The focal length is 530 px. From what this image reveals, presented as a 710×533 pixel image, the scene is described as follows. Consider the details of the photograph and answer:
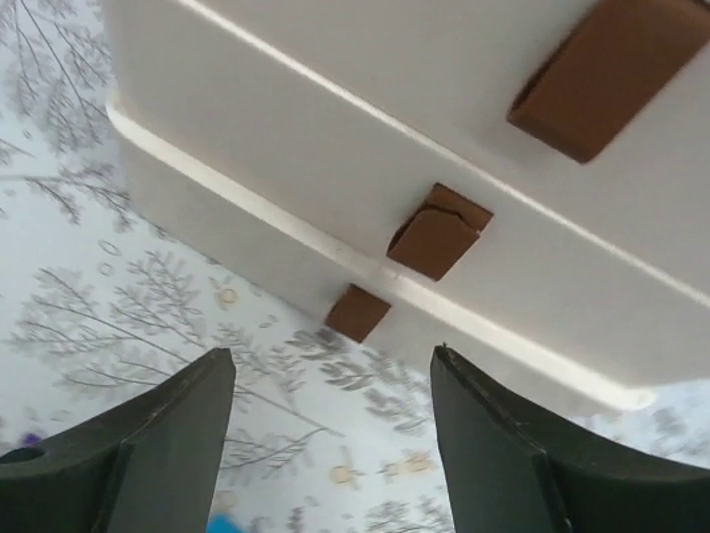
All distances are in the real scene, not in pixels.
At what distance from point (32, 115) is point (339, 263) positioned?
0.629ft

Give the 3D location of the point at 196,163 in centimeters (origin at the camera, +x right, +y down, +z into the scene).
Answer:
(-6.3, -4.1, 20.6)

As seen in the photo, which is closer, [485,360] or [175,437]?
[175,437]

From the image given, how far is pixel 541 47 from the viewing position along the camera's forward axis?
11.1 centimetres

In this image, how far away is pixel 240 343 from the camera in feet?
0.866

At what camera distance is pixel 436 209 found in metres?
0.162

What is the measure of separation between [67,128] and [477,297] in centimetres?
23.0

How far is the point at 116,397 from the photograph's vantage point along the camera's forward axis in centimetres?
23.9

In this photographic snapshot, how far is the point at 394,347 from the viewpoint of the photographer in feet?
0.877

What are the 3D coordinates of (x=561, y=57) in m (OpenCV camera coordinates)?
(0.039, -0.040, 0.103)

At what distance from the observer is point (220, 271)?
0.274 m

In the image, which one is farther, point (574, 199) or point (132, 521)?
point (574, 199)

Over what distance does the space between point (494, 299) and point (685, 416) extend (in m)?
0.214

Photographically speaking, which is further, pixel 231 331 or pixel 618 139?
pixel 231 331

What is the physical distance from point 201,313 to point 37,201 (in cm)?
10.0

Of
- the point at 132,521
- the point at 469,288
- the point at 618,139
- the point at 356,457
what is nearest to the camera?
the point at 132,521

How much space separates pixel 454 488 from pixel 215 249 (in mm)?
180

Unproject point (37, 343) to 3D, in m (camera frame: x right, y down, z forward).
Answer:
(-0.149, 0.036, 0.237)

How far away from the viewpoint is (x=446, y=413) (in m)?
0.127

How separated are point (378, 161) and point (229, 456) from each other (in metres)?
0.163

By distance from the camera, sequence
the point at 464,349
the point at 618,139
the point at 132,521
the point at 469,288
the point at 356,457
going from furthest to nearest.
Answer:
the point at 356,457 → the point at 464,349 → the point at 469,288 → the point at 618,139 → the point at 132,521

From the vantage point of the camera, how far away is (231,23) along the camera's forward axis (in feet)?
0.460

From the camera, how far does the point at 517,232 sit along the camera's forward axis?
163mm
